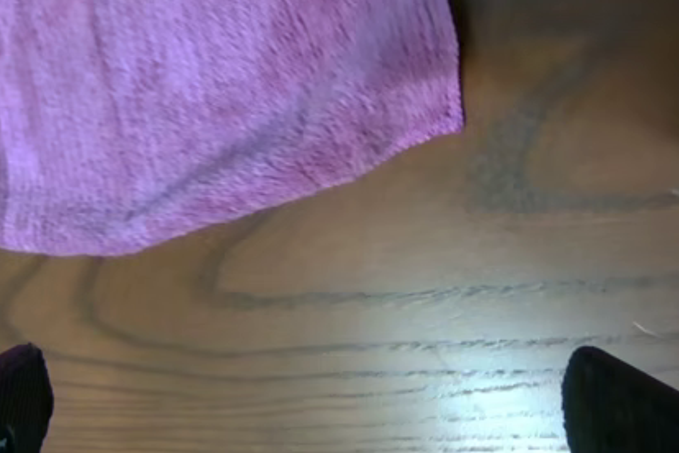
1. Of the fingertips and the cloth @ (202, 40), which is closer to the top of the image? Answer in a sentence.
The cloth @ (202, 40) is nearer the top of the image than the fingertips.
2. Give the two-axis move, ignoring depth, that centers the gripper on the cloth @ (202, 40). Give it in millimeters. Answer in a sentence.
Jog 42 mm to the left and 36 mm up.
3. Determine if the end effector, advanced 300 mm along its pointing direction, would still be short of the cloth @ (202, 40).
no
